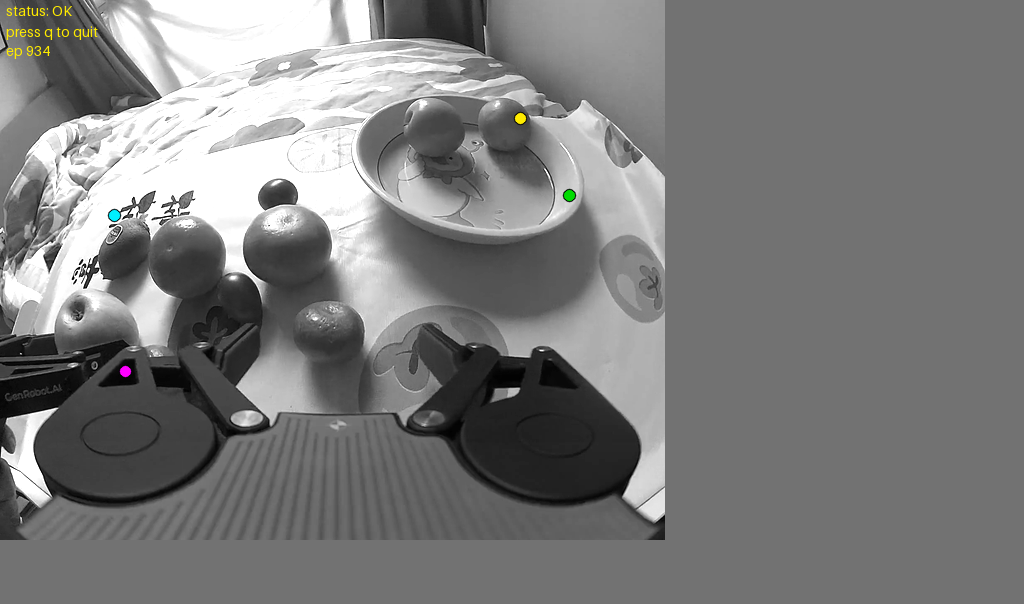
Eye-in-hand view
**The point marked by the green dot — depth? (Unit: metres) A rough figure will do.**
Maybe 0.19 metres.

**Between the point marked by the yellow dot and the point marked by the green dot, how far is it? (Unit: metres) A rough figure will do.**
Close to 0.09 metres.

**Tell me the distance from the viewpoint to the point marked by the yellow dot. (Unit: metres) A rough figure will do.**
Roughly 0.23 metres.

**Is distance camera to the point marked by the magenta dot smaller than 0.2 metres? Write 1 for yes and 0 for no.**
1

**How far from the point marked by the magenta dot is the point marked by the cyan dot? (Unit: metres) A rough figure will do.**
About 0.34 metres, straight-line.

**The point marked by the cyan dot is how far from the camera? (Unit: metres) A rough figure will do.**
0.32 metres or so.

